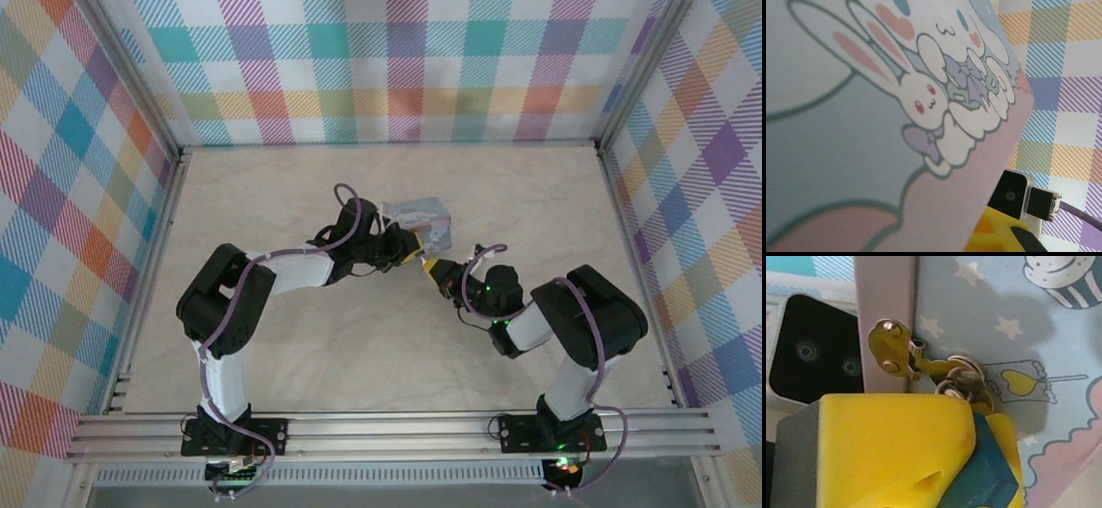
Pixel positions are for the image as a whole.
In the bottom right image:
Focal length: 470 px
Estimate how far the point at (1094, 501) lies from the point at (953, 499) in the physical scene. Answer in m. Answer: 0.181
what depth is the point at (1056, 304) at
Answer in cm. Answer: 9.8
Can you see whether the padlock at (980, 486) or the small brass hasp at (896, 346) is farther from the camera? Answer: small brass hasp
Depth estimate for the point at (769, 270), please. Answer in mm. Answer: 797
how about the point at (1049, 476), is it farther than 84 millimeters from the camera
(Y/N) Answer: Y
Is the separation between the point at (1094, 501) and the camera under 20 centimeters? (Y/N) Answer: N
